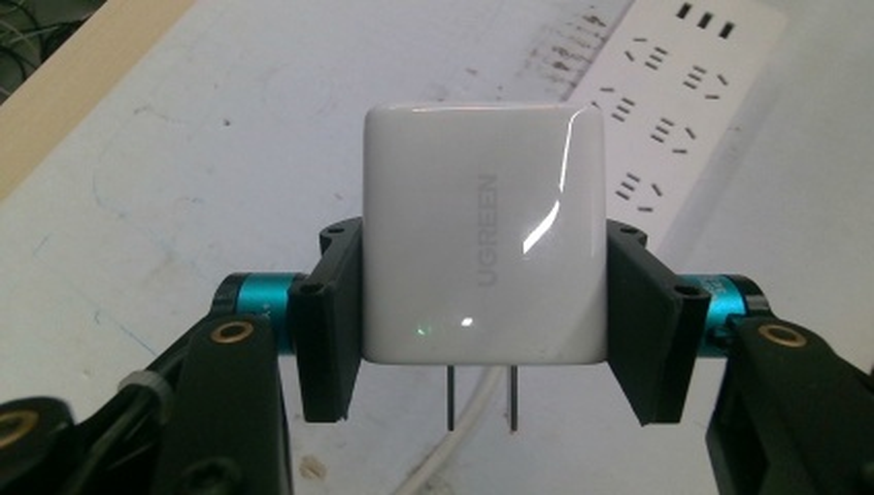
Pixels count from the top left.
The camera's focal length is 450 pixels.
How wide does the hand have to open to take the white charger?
52 mm
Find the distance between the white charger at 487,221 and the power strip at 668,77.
236 mm
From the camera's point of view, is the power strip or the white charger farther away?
the power strip
